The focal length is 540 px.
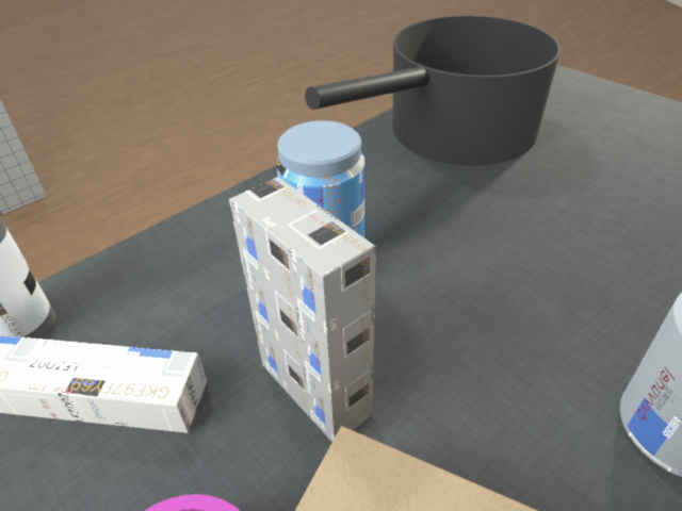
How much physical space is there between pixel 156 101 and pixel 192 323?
2.376 m

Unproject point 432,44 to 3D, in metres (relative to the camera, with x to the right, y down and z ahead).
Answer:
(0.127, -0.294, 0.749)

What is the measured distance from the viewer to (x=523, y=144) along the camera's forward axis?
66.8 centimetres

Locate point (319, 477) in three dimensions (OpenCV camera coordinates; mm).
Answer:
(-12, 125, 304)

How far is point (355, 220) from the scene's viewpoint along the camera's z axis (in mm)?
459

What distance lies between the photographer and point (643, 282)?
0.508 m

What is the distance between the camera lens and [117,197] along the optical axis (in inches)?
78.84

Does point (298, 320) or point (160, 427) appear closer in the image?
point (298, 320)

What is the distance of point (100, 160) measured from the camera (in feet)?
7.229

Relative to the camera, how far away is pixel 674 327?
1.082ft

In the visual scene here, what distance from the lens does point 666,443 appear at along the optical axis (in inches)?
13.99

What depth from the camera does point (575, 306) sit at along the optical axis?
0.488 m

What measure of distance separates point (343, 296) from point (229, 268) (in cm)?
26.2

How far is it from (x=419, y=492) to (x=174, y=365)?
0.206 metres

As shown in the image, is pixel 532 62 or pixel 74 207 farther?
pixel 74 207

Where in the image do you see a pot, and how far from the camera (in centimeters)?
(456,101), 61.3 centimeters

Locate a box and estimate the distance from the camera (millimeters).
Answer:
[309,301], 308 millimeters

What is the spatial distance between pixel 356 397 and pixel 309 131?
216 mm

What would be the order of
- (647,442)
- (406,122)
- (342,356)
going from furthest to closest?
1. (406,122)
2. (647,442)
3. (342,356)
